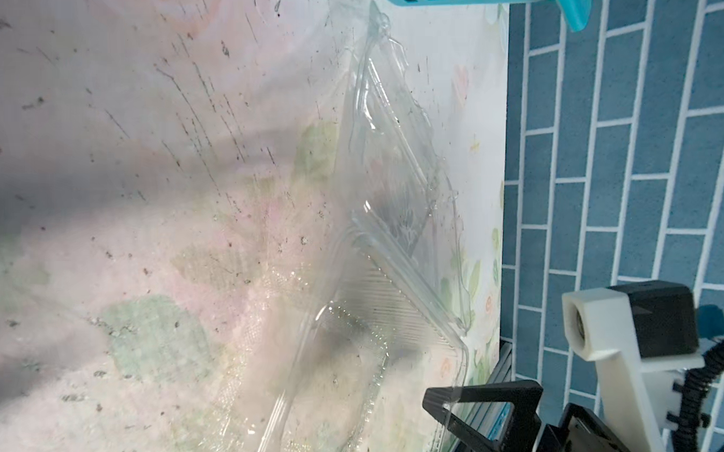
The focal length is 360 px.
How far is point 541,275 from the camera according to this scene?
57.5 centimetres

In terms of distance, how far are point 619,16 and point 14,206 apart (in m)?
0.586

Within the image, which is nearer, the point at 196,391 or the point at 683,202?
the point at 196,391

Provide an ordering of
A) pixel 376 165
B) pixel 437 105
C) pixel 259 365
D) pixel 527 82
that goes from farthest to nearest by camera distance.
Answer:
pixel 527 82 → pixel 437 105 → pixel 376 165 → pixel 259 365

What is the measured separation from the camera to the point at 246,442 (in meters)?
0.165

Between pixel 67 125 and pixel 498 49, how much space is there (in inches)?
17.44

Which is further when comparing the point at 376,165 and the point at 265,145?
the point at 376,165

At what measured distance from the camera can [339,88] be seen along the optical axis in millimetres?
217

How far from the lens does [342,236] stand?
0.730ft

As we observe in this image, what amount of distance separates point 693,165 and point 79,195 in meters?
0.590

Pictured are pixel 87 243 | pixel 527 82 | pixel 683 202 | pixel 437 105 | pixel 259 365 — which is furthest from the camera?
pixel 527 82

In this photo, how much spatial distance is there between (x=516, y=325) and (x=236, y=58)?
596 mm

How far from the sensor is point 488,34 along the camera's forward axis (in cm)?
41.5

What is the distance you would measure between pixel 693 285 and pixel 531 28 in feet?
1.210

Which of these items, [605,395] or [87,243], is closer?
[87,243]

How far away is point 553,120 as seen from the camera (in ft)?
1.735

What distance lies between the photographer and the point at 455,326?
393 mm

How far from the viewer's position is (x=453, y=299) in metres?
0.383

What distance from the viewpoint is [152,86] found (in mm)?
131

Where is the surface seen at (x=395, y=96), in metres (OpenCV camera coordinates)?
(0.022, -0.082, 0.267)

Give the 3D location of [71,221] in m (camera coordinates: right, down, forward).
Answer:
(-0.093, -0.001, 0.110)

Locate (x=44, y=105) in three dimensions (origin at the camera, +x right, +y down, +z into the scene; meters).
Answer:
(-0.094, -0.033, 0.106)

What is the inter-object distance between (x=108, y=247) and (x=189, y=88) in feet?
0.211
